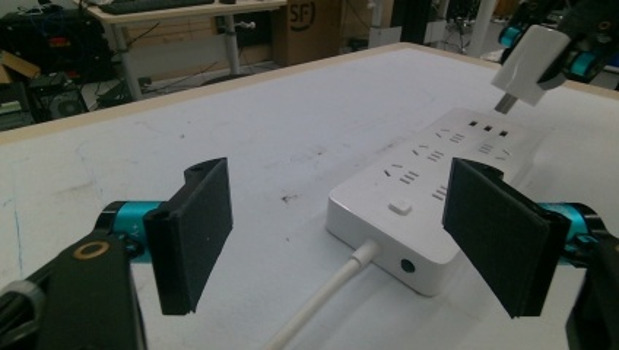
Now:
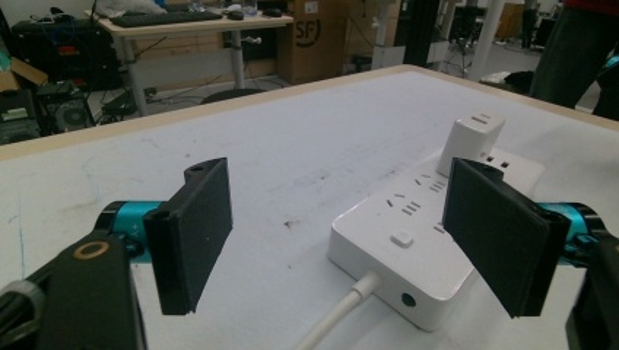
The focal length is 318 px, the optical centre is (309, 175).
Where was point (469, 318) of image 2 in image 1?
[469, 283]
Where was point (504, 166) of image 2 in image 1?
[502, 135]
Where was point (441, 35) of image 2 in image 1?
[438, 14]
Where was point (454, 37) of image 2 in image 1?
[452, 16]
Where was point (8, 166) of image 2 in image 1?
[0, 152]
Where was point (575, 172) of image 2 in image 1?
[575, 141]
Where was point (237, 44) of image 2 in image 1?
[230, 29]
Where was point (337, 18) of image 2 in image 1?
[332, 0]
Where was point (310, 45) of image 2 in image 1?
[305, 29]
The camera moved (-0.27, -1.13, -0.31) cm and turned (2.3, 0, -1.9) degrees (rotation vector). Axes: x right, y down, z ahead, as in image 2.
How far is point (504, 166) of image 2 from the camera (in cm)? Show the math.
Same point in image 1: (502, 135)
Lens distortion: small
Without the rotation = (502, 135) rotated by (-2.3, 0, 1.9) degrees = (502, 154)
Shift in y = 154 - 166 = -12 px
Pixels from centre = 154 - 175 = -21 px
Depth = (focal length * move down - pixels from centre * move ahead) / shift = (318 * (-1.13) - (-21) * (-0.31)) / (-12) = (-359.34 - 6.51) / (-12) = -365.85 / (-12) = 30.5 cm
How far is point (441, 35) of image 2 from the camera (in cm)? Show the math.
Same point in image 1: (438, 14)
Lens distortion: small
Without the rotation = (438, 14) rotated by (-2.3, 0, 1.9) degrees = (441, 34)
Shift in y = 34 - 35 = -1 px, too small to triangulate
Estimated depth ~ 256.5 cm
